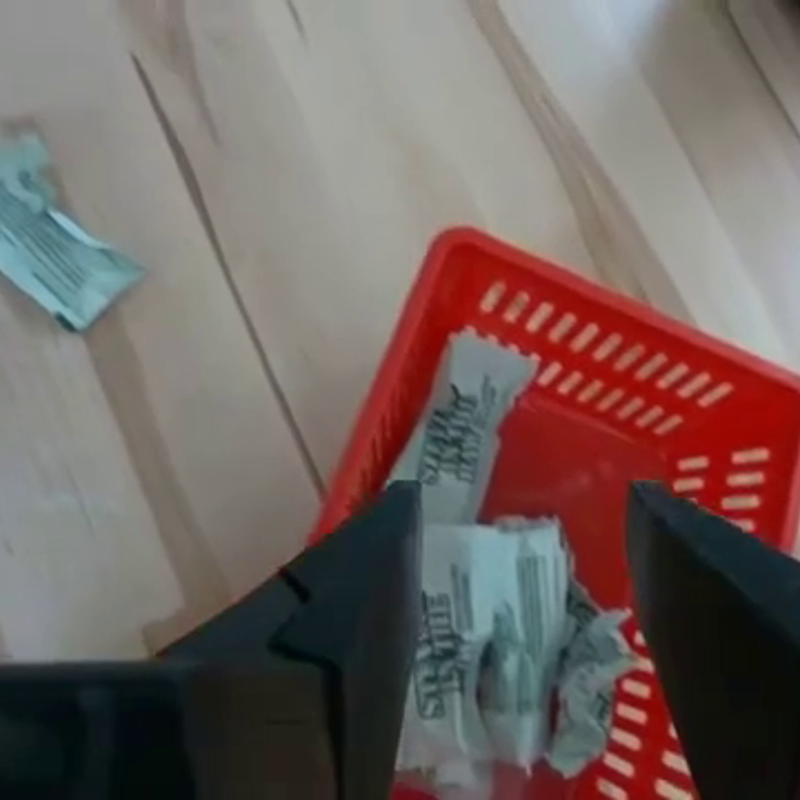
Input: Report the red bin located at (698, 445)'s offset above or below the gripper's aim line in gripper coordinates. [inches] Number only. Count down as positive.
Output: 1.4
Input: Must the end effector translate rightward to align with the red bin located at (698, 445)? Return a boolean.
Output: true
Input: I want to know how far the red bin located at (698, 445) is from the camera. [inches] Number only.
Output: 8.7
